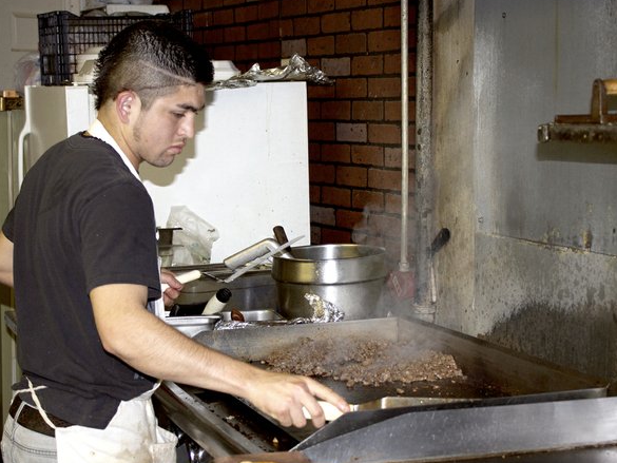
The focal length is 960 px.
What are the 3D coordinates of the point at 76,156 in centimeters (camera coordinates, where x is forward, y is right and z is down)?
(237, -57, -18)

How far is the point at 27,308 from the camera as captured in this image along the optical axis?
247 centimetres

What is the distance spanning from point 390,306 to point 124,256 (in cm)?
185

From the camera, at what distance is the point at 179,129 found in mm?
2581

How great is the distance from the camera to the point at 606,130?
6.48 ft

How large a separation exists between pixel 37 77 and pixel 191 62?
2.62 m

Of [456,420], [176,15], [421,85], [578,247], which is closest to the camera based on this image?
[456,420]

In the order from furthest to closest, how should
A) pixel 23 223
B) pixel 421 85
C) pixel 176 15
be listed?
pixel 176 15 → pixel 421 85 → pixel 23 223

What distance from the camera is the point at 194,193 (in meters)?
4.43

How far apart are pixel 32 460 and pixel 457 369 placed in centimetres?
125

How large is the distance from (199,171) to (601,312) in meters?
2.08

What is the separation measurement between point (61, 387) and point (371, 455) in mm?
869

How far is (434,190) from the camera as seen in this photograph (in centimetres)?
384

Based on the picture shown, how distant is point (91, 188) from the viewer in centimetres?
226

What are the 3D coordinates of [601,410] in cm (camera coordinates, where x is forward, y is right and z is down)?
(219, 68, 41)

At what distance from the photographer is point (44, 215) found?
2368 mm

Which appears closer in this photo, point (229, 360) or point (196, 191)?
point (229, 360)

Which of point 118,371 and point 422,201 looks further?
point 422,201

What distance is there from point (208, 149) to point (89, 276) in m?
2.32

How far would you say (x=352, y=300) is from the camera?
3501 mm

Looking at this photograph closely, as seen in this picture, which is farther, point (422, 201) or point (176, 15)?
point (176, 15)

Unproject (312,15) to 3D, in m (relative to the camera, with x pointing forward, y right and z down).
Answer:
(4.57, 0.02, -1.03)

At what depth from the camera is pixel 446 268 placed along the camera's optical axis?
3803 mm
